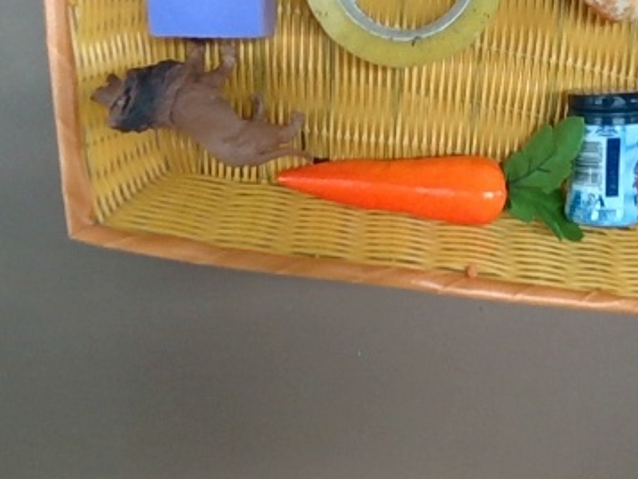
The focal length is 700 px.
Question: At what distance from the camera does point <346, 34> appear?
Answer: Around 15in.

Question: Let me know the depth of point <515, 191>.
Answer: Somewhere near 16in.

Question: Give the depth of point <63, 106> relative to the camera.
Answer: Approximately 16in.

Question: Between point <146, 440> and point <343, 253>, which is further from where the shot was taken?
Answer: Point <146, 440> is farther.

Question: what depth is point <305, 408> at
Answer: About 20in from the camera.

Question: What depth would a depth sensor at the camera report for point <457, 336>?
Answer: I'd estimate 19in.

Question: how far is point <457, 336> from point <305, 408> in real life
Answer: approx 5in

